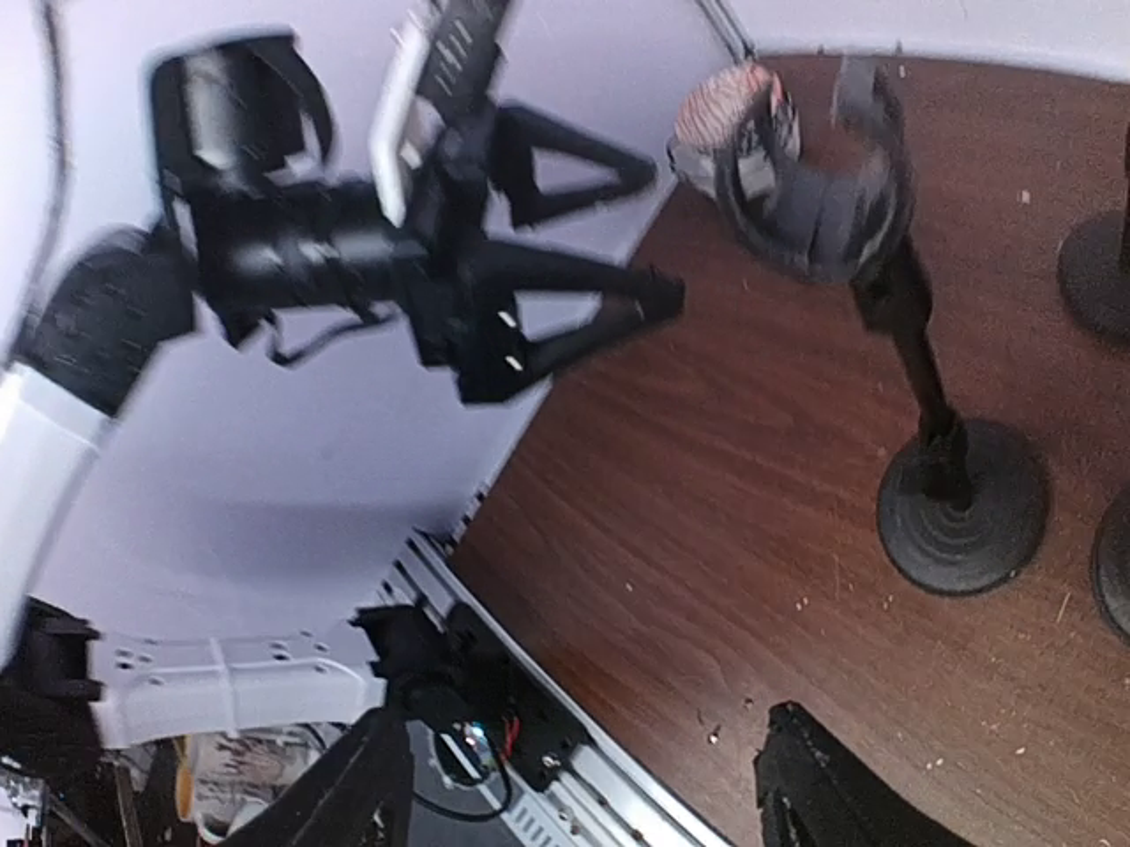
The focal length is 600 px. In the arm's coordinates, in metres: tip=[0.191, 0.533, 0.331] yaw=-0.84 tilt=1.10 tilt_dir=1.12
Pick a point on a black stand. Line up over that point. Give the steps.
Black stand: at (963, 539)
Going straight down, the gripper lands at: (886, 719)
Error right in the image ≈ 0.070 m
Error up in the image ≈ 0.096 m
Image right, in the arm's axes = (cos(yaw), sin(yaw)) = (cos(-0.84), sin(-0.84)) = (0.667, -0.745)
Image up, in the arm's axes = (-sin(yaw), cos(yaw)) = (0.745, 0.667)
Move = error right × image right + error up × image up = 0.070 × (0.667, -0.745) + 0.096 × (0.745, 0.667) = (0.118, 0.012) m
Goal = tip + move = (0.191, 0.533) + (0.118, 0.012) = (0.309, 0.545) m
Distance to move = √(0.118² + 0.012²) = 0.119 m
Lined up already (within 0.02 m)? 0.119 ≥ 0.02, so no
